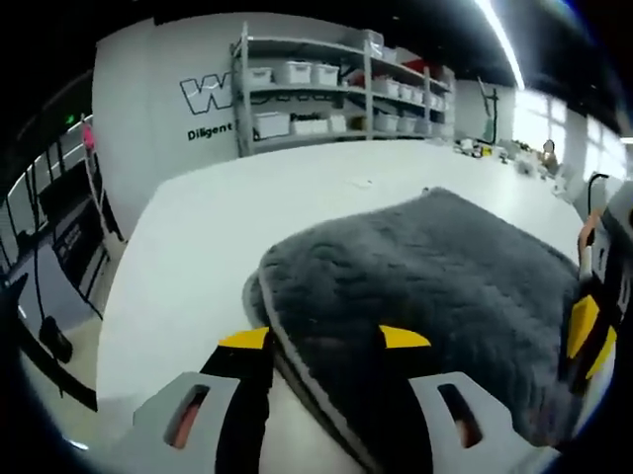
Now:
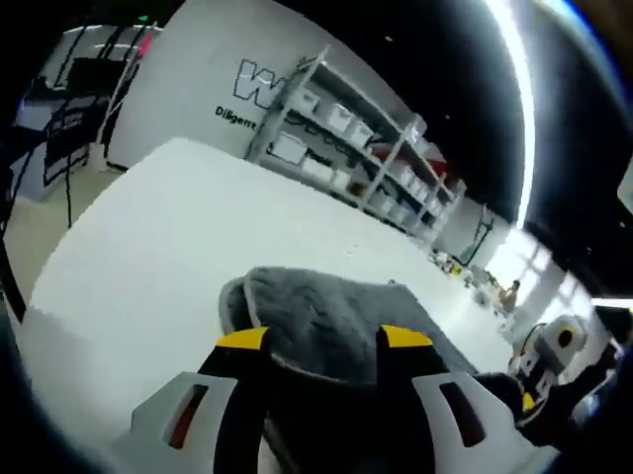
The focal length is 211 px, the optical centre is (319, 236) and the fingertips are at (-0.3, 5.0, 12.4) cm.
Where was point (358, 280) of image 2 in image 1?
[388, 205]
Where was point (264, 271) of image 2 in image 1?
[272, 251]
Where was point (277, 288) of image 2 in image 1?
[287, 263]
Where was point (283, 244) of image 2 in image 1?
[295, 211]
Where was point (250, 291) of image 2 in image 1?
[265, 281]
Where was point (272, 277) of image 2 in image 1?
[280, 254]
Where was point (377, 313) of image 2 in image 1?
[415, 231]
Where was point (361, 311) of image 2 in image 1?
[397, 237]
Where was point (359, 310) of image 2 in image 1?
[394, 237]
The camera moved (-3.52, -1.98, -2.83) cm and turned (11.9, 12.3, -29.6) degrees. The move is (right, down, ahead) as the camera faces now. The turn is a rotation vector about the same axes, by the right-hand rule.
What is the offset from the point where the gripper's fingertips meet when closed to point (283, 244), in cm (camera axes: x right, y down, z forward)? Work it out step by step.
Same point in image 1: (295, 211)
Lens distortion: small
With the camera's turn undone = (295, 211) rotated by (-11.9, -12.3, 29.6) degrees = (255, 232)
Disparity in x = 255 − 283 = -28 px
Pixels from centre = 255 − 319 = -64 px
Depth = (focal length × move right − pixels from centre × move ahead) ÷ disparity = (211 × (-3.52) − (-64) × (-2.83)) ÷ (-28) = (-742.72 − 181.12) ÷ (-28) = -923.84 ÷ (-28) = 33.0 cm
Right of the camera ≈ -5.8 cm
Down from the camera ≈ 1.2 cm
Offset = (right, down, depth) − fingertips = (-5.8, 1.2, 33.0) − (-0.3, 5.0, 12.4) = (-5.5, -3.8, 20.6) cm
Would closing now pinch that exact spot? no
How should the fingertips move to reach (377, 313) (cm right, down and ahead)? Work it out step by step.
Same point in image 1: (415, 231)
Lens distortion: too large to triangulate
Depth by eye ≈ 27.7 cm
Right of the camera ≈ 8.2 cm
Down from the camera ≈ 10.9 cm
Offset = (right, down, depth) − fingertips = (8.2, 10.9, 27.7) − (-0.3, 5.0, 12.4) = (8.5, 5.9, 15.3) cm
Would closing now pinch that exact spot? no
